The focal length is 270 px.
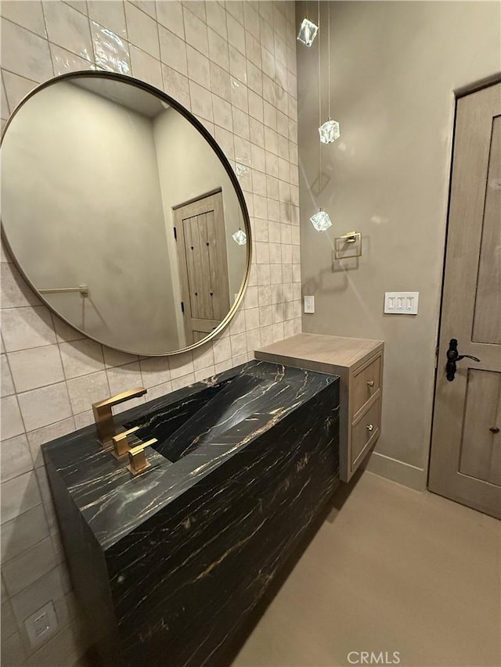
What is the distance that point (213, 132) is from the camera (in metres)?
1.21

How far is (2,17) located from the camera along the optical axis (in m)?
0.69

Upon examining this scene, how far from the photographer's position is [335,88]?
1.50m

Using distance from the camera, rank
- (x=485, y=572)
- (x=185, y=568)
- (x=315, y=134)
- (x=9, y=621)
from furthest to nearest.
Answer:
(x=315, y=134), (x=485, y=572), (x=9, y=621), (x=185, y=568)

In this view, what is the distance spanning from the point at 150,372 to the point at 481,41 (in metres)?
1.95

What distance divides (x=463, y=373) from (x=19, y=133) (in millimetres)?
2007

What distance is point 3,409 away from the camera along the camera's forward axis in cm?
75

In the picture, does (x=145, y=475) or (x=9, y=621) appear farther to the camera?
(x=9, y=621)

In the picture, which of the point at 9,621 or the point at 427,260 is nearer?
the point at 9,621

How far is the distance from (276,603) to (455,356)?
142cm

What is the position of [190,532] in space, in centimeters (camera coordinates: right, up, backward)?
(-14, -48, -64)

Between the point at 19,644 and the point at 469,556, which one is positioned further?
the point at 469,556

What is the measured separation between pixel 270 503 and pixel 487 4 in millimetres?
2111

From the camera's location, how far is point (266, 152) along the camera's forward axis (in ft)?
4.87

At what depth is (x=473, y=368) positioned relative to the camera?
1.36 meters

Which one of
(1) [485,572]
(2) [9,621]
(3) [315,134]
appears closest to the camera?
(2) [9,621]

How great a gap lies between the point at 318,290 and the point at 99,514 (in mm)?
1585

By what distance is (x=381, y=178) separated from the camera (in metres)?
1.45

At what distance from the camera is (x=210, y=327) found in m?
1.28

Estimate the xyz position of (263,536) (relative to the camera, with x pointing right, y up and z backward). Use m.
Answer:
(0.04, -0.67, -0.88)

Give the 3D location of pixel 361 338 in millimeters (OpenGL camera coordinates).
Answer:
(690, -34, -1664)

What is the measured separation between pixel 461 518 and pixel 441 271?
1.33 meters

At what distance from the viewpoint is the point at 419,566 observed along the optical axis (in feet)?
4.04
